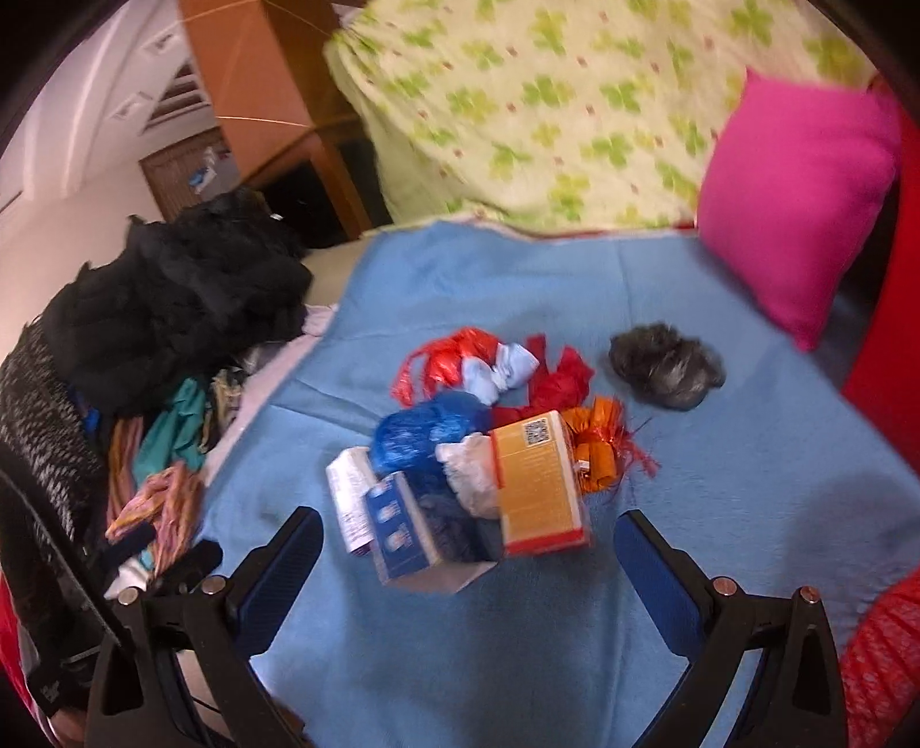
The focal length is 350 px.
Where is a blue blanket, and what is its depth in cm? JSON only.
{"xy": [518, 633], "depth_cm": 18.4}
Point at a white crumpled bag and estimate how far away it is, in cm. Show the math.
Location: (469, 472)
Edges: (461, 440), (486, 519)
Apparent span = √((486 − 461)² + (519 − 440)²) = 83 px
Physical span ≈ 5.6 cm
Depth = focal length × physical span ÷ apparent span = 350 × 5.6 ÷ 83 = 23.6 cm
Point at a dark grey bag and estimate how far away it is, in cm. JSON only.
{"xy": [667, 366], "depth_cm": 23.5}
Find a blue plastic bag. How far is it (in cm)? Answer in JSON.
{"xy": [426, 438], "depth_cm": 25.2}
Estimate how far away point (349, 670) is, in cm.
19.5
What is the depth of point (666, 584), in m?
0.072
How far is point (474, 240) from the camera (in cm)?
59.4
